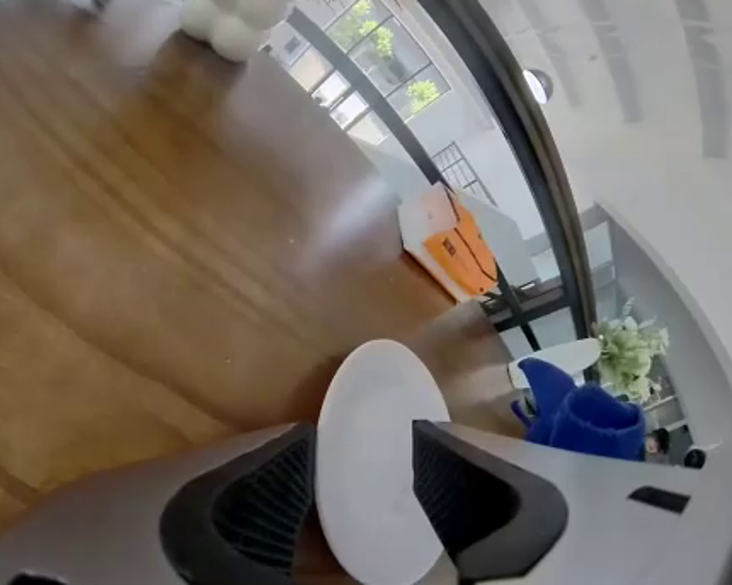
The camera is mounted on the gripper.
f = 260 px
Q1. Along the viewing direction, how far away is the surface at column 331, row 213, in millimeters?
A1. ~212 millimeters

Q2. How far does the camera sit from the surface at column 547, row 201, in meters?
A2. ~0.474 meters

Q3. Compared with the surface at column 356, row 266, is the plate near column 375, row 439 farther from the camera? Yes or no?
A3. No

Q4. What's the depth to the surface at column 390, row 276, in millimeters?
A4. ~251 millimeters

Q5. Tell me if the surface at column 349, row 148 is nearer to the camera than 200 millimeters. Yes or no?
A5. No

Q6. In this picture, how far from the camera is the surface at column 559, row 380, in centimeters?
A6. ~12.6 centimeters

